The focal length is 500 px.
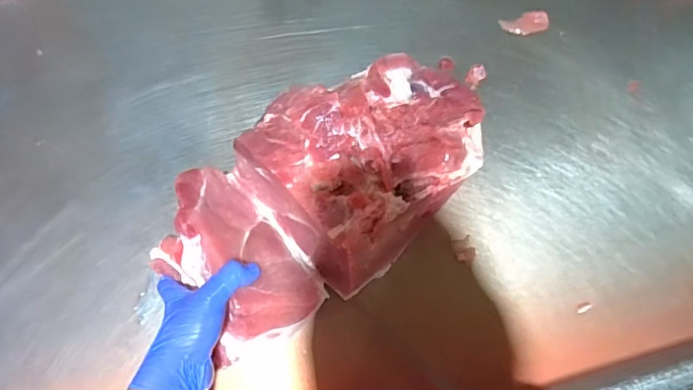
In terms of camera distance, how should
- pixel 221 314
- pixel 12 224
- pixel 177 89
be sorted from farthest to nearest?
pixel 177 89 → pixel 12 224 → pixel 221 314

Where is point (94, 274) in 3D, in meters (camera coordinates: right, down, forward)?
(-0.276, 0.088, 0.553)

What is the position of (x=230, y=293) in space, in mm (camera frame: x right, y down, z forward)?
(-103, 87, 445)

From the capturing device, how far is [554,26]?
0.68 metres

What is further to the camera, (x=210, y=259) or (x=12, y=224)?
(x=12, y=224)

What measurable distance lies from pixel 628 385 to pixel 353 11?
55.0 centimetres

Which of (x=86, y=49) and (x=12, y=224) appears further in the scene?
(x=86, y=49)

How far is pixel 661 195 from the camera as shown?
23.45 inches

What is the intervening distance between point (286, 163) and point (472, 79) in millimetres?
292

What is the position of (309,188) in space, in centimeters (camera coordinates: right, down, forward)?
(-3.7, -0.6, 49.9)

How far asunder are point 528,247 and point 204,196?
0.36 meters

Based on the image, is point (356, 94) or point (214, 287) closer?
point (214, 287)

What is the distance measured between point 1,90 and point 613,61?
0.79 meters

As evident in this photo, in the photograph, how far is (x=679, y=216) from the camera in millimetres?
587

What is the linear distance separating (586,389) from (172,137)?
53.8 centimetres

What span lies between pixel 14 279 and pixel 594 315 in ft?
2.08

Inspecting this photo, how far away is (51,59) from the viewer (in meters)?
0.66

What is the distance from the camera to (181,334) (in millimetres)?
417

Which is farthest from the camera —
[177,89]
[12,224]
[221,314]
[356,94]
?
[177,89]

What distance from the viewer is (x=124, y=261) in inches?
22.05

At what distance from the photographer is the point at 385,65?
509 millimetres

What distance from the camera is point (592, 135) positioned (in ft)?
2.03

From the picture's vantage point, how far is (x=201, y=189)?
531 millimetres
